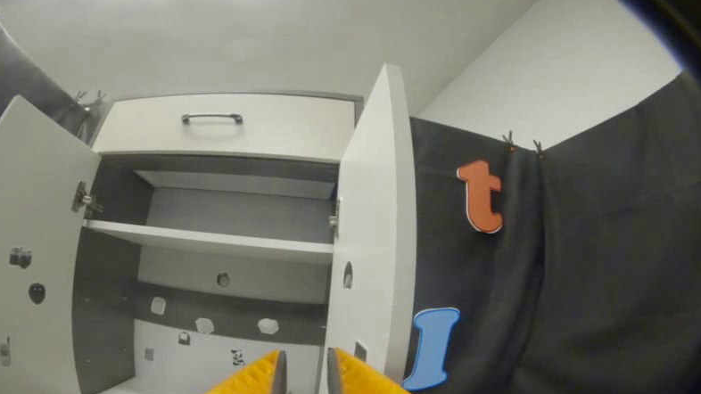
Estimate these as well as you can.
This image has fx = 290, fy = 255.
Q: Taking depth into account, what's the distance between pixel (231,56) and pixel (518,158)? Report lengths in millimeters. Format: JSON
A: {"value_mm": 1788}
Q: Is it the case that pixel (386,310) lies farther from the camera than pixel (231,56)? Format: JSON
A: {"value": false}
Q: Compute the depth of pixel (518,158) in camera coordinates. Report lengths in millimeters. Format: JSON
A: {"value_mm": 920}
